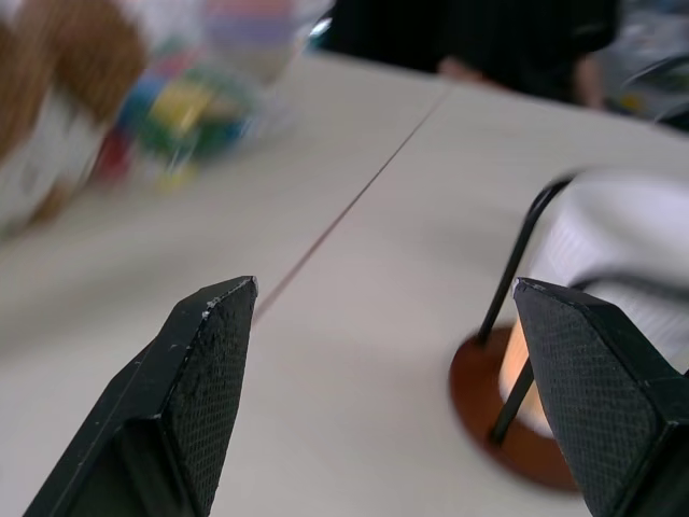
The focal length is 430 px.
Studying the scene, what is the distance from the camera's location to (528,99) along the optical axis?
0.626m

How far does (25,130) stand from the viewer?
0.231 meters

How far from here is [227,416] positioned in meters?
0.080

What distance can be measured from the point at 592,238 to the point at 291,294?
0.179 m

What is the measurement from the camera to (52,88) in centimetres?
26.3

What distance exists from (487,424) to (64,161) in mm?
309

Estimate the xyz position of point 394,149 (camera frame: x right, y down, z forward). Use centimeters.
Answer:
(5.3, -11.9, 45.6)

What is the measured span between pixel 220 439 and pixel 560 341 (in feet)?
0.219

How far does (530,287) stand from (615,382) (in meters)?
0.033

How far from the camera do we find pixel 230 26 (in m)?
0.479

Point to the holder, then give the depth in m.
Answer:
[508,413], 0.192 m

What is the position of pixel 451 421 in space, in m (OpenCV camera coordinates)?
(0.056, 0.085, 0.221)

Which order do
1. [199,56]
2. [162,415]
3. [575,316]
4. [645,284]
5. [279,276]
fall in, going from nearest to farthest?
[162,415] → [575,316] → [645,284] → [279,276] → [199,56]

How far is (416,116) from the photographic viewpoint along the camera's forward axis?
53.1 centimetres

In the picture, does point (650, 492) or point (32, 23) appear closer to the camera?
point (650, 492)

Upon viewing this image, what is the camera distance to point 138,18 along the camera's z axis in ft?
0.970

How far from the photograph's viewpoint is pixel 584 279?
0.161 m

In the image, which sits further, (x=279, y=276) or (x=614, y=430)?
(x=279, y=276)
